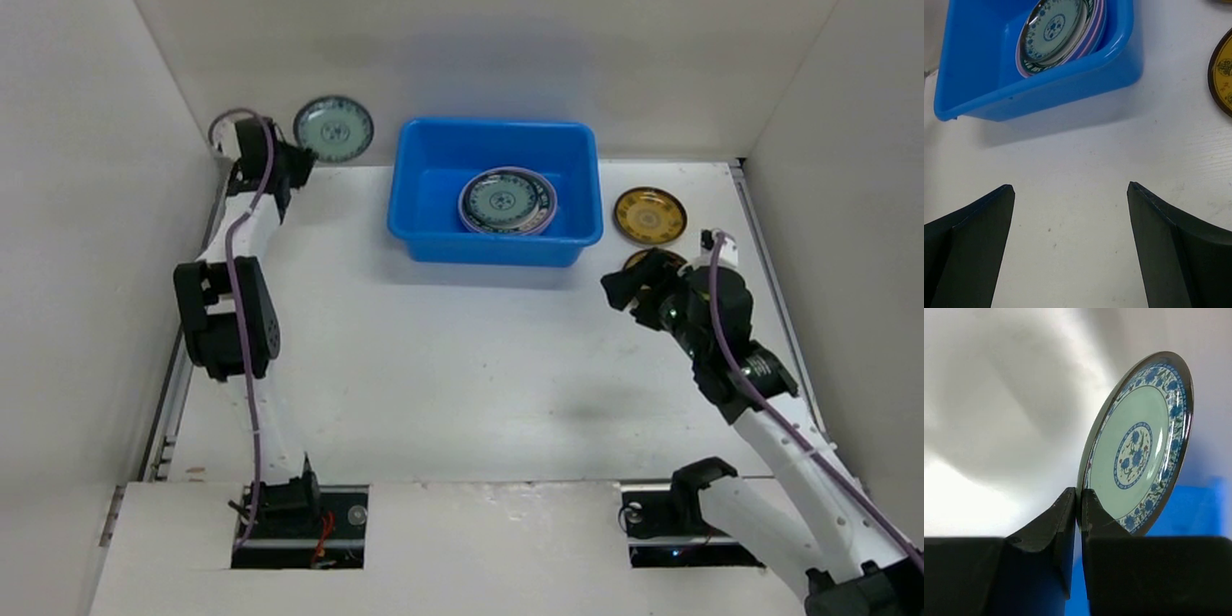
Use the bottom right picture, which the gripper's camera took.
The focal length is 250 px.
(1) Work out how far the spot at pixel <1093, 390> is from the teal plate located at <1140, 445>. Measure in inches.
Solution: The distance is about 6.0 inches.
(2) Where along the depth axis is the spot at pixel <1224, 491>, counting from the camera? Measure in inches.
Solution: About 14.6 inches.
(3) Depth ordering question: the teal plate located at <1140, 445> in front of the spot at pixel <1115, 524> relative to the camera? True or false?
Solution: False.
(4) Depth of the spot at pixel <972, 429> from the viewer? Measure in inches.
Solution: It's roughly 8.1 inches from the lens.
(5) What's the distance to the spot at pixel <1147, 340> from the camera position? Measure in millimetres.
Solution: 272 millimetres or so.
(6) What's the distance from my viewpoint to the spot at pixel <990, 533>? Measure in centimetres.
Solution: That's 23.6 centimetres.
